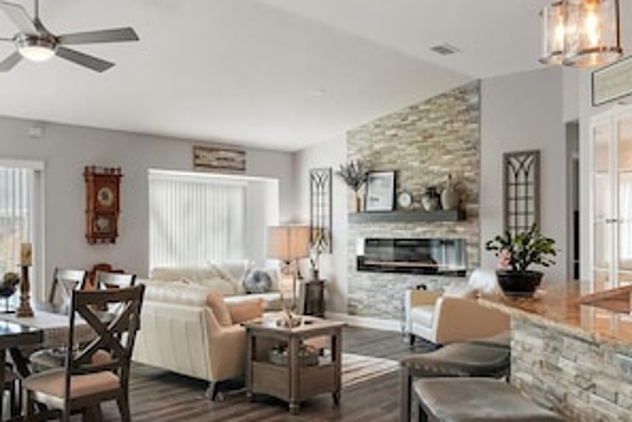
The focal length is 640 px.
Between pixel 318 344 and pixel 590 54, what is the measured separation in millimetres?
5126

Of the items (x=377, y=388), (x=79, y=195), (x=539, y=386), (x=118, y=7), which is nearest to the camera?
(x=539, y=386)

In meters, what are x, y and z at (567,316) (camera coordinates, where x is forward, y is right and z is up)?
(2.31, 0.83, -0.36)

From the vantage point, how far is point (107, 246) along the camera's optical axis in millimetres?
7104

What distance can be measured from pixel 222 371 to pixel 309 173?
5.12 metres

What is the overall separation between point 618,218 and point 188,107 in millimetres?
4295

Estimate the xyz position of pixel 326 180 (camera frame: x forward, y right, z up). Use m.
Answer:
(9.56, 0.10, 0.44)

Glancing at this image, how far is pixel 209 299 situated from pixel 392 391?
1737 millimetres

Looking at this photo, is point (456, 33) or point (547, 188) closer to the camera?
point (456, 33)

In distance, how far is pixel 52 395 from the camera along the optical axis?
3.43 m

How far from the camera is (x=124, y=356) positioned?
3.73 m

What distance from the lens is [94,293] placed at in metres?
3.43

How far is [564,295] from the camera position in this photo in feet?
10.2

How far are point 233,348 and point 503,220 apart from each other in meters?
3.90

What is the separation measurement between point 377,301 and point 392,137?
2.19m

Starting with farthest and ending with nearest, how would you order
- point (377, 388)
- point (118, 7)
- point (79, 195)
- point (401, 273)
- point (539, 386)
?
point (401, 273) → point (79, 195) → point (377, 388) → point (118, 7) → point (539, 386)

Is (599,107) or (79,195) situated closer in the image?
(599,107)

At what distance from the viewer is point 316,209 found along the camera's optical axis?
9.68 metres

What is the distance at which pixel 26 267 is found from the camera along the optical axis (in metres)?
4.13

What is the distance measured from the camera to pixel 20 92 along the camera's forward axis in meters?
5.63

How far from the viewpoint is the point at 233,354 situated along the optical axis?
5083 millimetres

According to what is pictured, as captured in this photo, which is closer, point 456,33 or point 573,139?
point 456,33

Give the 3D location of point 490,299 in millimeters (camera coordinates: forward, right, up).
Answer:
(2861, 726, -384)
